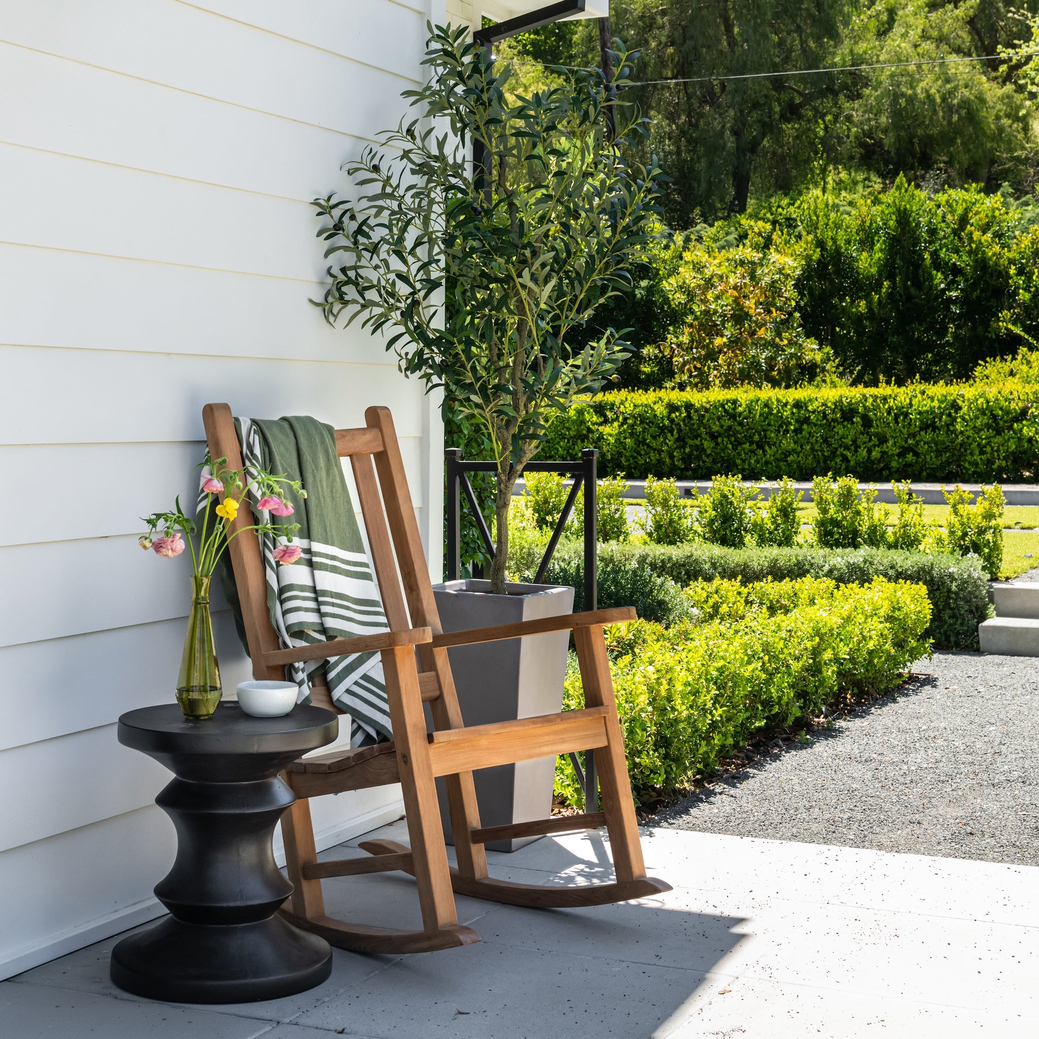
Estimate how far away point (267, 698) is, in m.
2.19
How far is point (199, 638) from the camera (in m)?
2.19
